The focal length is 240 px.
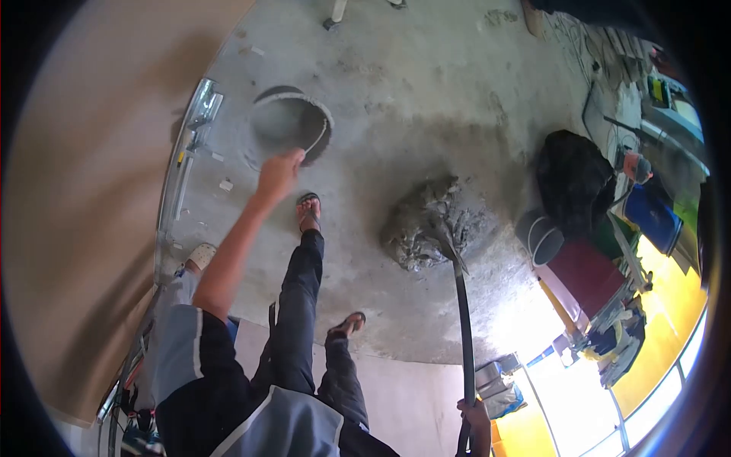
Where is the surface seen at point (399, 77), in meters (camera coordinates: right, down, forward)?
(0.153, -0.582, 0.710)

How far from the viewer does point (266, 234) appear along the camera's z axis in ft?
3.42

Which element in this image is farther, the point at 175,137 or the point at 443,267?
the point at 443,267

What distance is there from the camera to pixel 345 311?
1321 mm

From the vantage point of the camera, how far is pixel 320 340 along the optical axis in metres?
1.43

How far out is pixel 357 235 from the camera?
1054mm

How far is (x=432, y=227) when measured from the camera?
3.223ft

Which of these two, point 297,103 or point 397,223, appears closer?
point 297,103

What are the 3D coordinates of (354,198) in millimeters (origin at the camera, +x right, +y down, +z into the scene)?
(-11, -153, 953)

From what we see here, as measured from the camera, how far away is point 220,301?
332 millimetres

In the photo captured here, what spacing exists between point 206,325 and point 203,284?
0.13 metres

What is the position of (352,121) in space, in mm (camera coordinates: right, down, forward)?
(-20, -417, 784)

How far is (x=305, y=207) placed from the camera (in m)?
0.92

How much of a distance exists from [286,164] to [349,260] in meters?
0.74

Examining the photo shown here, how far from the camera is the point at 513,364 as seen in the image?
2.10 meters

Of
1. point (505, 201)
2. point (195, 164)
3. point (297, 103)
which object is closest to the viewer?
point (297, 103)

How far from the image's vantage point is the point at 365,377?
5.204ft

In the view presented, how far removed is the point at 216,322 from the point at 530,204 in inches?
55.72

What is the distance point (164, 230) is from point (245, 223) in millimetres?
851

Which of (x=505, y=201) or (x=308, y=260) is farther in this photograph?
(x=505, y=201)

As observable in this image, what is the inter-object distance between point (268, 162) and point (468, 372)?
28.82 inches

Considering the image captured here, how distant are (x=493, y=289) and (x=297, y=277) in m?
1.35

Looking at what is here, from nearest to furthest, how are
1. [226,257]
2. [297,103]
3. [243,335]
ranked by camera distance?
[226,257]
[297,103]
[243,335]
